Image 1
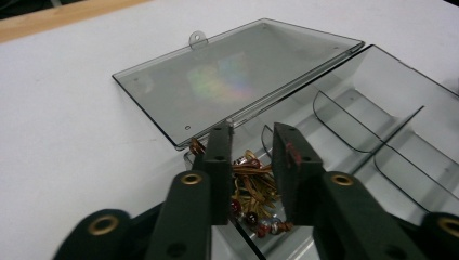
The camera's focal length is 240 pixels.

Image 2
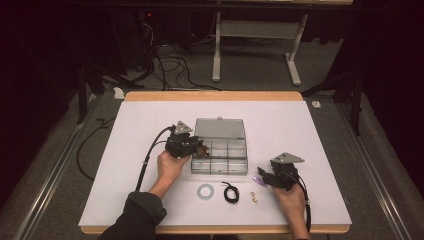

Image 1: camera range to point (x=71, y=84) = 19.8 centimeters.
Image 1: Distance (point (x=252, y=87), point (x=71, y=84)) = 15.6 centimeters.
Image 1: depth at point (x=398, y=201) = 16.2 centimeters.
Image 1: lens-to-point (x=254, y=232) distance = 12.6 centimeters.
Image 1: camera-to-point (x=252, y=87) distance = 21.4 centimeters.
